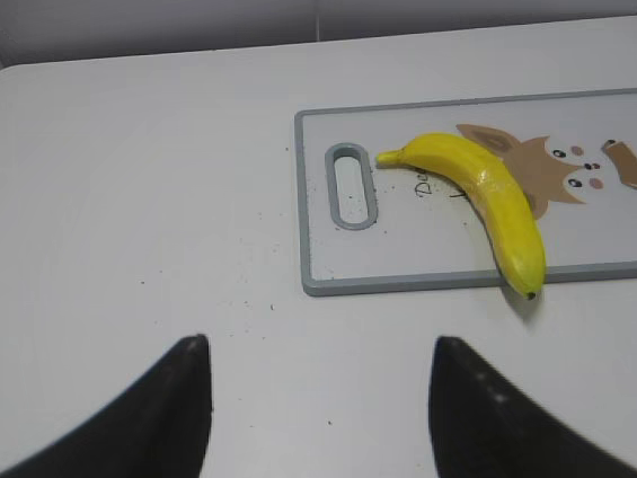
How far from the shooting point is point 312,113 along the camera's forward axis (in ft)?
1.898

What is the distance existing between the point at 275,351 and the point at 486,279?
17.0cm

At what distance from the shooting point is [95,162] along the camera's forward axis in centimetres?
54.3

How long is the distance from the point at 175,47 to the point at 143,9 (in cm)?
5.9

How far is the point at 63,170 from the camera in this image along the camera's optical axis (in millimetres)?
536

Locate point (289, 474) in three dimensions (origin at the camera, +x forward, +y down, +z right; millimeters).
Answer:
(346, 145, -18)

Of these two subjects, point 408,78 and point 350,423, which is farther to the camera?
point 408,78

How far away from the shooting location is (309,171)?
1.706ft

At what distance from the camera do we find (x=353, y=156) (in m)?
0.534

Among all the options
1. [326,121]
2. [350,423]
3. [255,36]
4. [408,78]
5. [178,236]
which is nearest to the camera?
[350,423]

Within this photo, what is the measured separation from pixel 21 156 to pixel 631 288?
1.843 ft

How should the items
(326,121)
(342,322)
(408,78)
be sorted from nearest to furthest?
(342,322), (326,121), (408,78)

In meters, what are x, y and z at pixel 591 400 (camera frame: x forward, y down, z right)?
(0.371, 0.106, 0.178)

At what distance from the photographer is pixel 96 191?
0.517m

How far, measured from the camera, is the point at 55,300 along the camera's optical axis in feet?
1.432

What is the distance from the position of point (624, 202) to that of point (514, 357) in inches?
7.44

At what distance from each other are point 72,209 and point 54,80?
224 millimetres

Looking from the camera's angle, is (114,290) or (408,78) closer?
(114,290)

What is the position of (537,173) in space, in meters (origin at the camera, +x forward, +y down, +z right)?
(0.507, -0.060, 0.198)

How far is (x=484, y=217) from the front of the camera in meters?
0.452

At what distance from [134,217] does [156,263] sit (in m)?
0.061

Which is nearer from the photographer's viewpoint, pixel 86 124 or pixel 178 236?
pixel 178 236

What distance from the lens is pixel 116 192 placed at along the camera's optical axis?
0.515 meters
